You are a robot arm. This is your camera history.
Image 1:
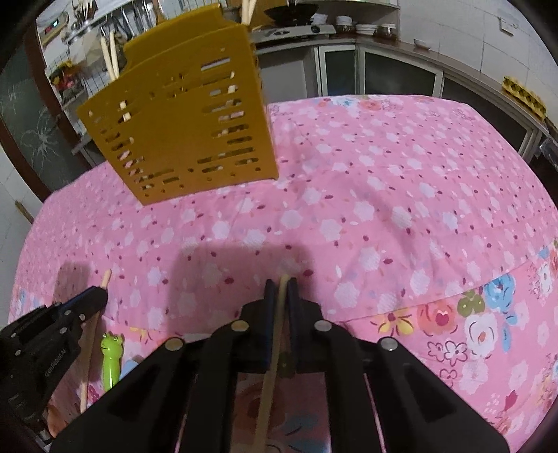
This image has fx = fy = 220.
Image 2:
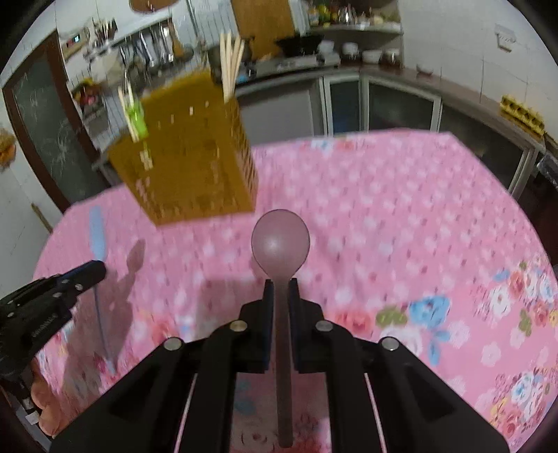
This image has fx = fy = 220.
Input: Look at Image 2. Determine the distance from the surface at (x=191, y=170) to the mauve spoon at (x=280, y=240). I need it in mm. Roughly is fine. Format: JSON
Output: {"result_mm": 140}
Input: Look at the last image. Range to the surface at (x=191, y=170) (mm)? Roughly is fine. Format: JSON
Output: {"result_mm": 206}
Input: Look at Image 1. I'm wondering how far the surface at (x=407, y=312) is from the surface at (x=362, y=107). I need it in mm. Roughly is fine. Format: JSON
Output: {"result_mm": 255}
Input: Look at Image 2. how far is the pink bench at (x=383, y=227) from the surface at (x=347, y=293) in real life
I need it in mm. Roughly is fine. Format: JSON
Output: {"result_mm": 85}
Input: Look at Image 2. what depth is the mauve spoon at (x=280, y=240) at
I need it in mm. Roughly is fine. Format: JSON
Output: {"result_mm": 128}
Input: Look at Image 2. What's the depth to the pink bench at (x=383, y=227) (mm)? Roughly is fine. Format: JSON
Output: {"result_mm": 204}
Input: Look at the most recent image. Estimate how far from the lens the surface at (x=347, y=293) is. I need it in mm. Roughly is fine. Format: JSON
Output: {"result_mm": 166}
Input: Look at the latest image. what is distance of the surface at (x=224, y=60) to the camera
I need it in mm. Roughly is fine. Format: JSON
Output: {"result_mm": 171}
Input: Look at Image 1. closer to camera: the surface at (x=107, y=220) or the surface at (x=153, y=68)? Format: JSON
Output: {"result": "surface at (x=153, y=68)"}
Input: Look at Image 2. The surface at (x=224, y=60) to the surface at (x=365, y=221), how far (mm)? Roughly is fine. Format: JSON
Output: {"result_mm": 231}
